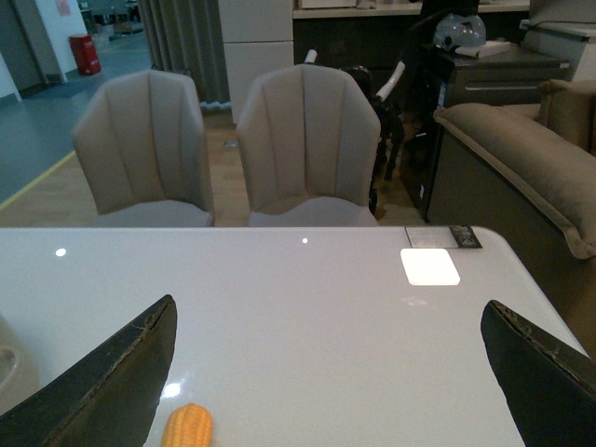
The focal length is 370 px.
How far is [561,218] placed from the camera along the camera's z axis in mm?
975

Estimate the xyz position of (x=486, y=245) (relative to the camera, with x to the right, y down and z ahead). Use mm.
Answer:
(373, 35, 730)

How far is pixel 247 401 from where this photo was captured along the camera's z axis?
17.96 inches

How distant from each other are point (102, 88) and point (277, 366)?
108.5 cm

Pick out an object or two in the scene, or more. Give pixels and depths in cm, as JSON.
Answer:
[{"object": "table", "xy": [307, 344], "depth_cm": 53.4}]

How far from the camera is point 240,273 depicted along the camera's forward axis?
0.671 m

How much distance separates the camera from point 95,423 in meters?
0.067

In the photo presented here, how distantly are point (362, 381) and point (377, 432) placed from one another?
6.8 centimetres

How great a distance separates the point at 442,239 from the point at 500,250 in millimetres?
109

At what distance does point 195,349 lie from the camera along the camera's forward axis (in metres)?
0.526

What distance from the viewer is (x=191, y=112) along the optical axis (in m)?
1.146

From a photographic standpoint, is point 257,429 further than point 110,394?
Yes

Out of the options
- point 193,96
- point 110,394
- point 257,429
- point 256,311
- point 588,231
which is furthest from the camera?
point 193,96

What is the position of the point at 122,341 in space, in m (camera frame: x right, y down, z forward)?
(-0.038, 0.024, 0.079)

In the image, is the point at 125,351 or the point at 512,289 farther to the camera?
the point at 512,289

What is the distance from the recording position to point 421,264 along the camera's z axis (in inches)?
26.84

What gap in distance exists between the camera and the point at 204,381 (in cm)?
48.0
